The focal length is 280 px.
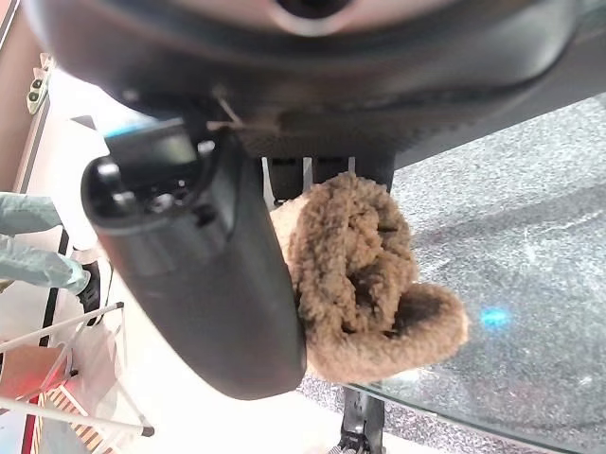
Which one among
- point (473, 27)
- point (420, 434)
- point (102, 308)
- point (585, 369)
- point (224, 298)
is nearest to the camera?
point (473, 27)

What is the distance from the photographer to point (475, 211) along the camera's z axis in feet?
1.54

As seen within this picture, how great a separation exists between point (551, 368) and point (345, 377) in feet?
1.44

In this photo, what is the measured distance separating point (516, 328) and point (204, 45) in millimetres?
501

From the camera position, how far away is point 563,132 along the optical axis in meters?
0.42

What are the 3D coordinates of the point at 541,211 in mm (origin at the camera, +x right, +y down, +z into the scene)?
(347, -35, 415)

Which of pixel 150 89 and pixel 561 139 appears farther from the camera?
pixel 561 139

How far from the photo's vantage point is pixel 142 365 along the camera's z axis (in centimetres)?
98.0

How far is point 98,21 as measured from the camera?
4.0 centimetres

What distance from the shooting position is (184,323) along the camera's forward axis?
0.06 meters

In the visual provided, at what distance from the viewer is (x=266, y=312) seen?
2.65 inches

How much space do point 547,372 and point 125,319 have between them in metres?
1.29

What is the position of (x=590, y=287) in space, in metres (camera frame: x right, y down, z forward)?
(0.369, 0.066, 0.363)

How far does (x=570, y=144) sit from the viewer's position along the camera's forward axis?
0.41 metres

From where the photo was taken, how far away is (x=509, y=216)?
0.44 meters

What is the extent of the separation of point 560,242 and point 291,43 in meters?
0.50

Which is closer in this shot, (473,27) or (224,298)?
(473,27)

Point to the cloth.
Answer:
[364,274]
